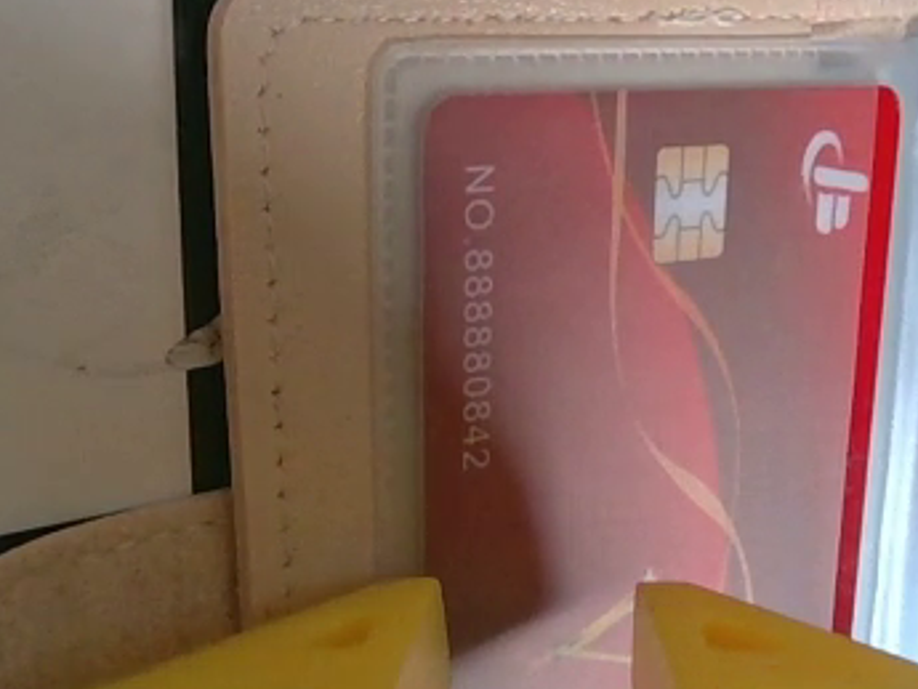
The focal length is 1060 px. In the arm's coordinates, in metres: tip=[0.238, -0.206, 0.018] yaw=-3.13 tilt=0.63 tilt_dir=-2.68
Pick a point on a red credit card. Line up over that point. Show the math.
Red credit card: at (661, 373)
Going straight down, the gripper lands at: (514, 609)
Offset right in the picture ≈ 0.016 m
Offset up in the picture ≈ 0.020 m
Picture right, in the arm's axes = (cos(yaw), sin(yaw)) = (cos(-3.13), sin(-3.13)) = (-1.000, -0.012)
Picture up, in the arm's axes = (-sin(yaw), cos(yaw)) = (0.012, -1.000)
Move = offset right · picture right + offset up · picture up = 0.016 · (-1.000, -0.012) + 0.020 · (0.012, -1.000) = (-0.016, -0.020) m
New position = tip + move = (0.238, -0.206) + (-0.016, -0.020) = (0.222, -0.226) m
Distance to move = √((-0.016)² + (-0.020)²) = 0.026 m
Lined up already (within 0.02 m)? 0.026 ≥ 0.02, so no
